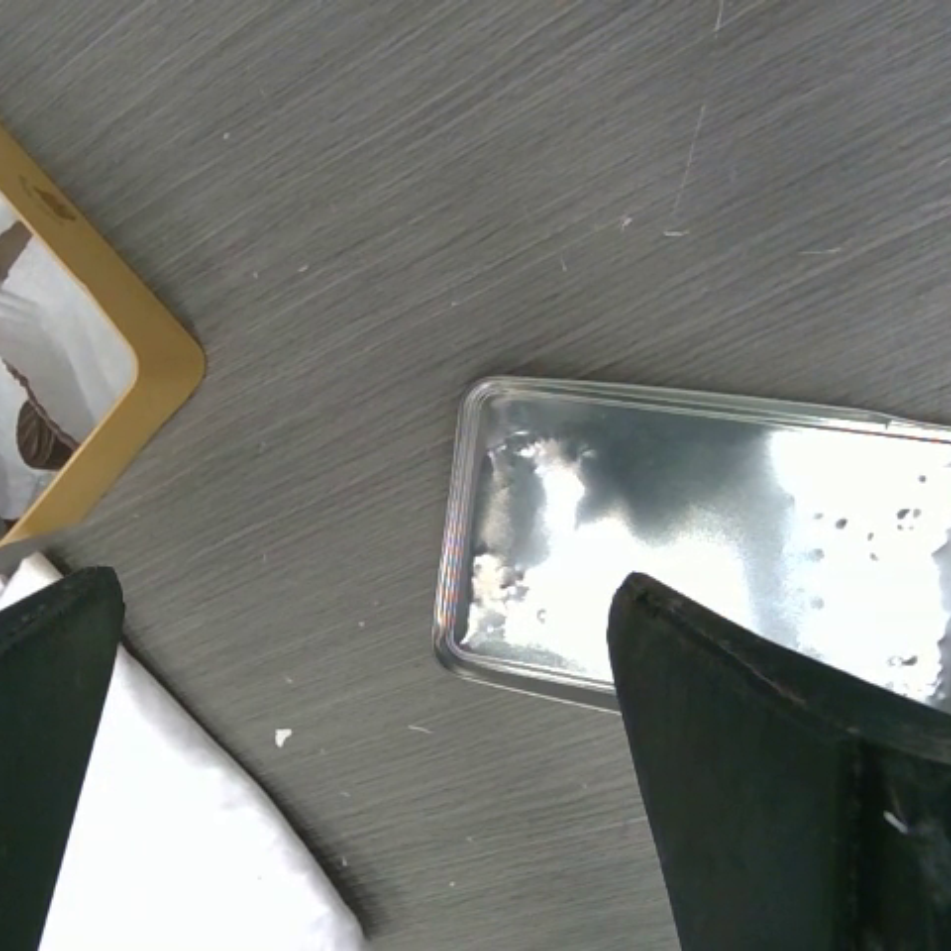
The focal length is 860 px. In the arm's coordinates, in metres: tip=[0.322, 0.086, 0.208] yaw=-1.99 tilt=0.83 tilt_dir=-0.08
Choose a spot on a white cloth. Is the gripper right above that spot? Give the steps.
White cloth: pixel (189, 872)
Where the gripper would land: (534, 482)
Offset right in the picture ≈ -0.148 m
Offset up in the picture ≈ -0.181 m
Picture right, in the arm's axes = (cos(yaw), sin(yaw)) = (cos(-1.99), sin(-1.99)) = (-0.407, -0.913)
Picture up, in the arm's axes = (-sin(yaw), cos(yaw)) = (0.913, -0.407)
Move = offset right · picture right + offset up · picture up = -0.148 · (-0.407, -0.913) + (-0.181) · (0.913, -0.407) = (-0.105, 0.209) m
Target = tip + move = (0.322, 0.086) + (-0.105, 0.209) = (0.217, 0.295) m
Distance to move = √((-0.105)² + 0.209²) = 0.234 m
Lined up (within 0.02 m)? 0.234 ≥ 0.02, so no
